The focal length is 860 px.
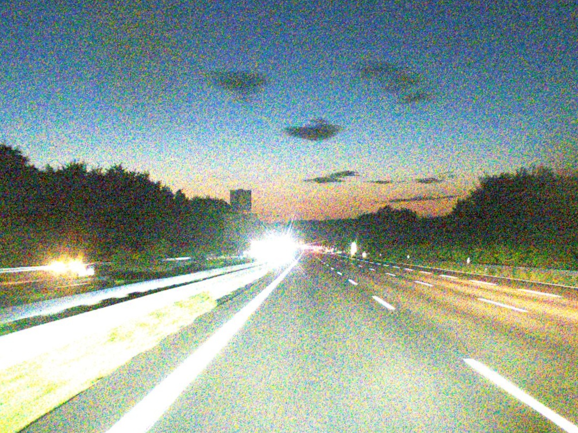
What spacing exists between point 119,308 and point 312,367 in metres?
3.39

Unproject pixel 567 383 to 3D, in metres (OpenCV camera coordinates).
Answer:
(3.40, 1.94, 10.30)

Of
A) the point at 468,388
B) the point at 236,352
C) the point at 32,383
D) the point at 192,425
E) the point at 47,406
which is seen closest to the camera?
the point at 192,425

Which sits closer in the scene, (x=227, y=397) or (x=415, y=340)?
(x=227, y=397)

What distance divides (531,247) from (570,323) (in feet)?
166

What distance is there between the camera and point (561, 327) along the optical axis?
18288mm

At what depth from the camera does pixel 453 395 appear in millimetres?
9270

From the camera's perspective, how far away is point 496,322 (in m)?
19.3

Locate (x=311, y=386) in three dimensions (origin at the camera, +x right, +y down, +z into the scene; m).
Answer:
(0.26, 1.87, 9.86)

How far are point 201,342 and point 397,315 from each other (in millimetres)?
7833

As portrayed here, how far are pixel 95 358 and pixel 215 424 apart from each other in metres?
3.55

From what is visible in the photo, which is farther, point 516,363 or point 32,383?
point 516,363

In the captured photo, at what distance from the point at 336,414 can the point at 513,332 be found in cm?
955

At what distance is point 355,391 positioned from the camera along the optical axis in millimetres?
9412

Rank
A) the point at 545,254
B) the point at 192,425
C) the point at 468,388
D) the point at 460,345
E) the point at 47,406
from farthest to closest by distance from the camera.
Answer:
the point at 545,254
the point at 460,345
the point at 468,388
the point at 47,406
the point at 192,425

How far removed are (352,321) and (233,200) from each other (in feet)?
127

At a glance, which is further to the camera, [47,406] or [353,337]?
[353,337]

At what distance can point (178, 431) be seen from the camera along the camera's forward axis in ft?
24.1

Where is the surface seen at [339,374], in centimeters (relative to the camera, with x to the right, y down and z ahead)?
(64, 191, 1078)

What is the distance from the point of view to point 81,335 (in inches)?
430

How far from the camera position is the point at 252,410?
27.5ft

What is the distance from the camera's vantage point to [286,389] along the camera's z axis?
9633 mm

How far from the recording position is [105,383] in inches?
392
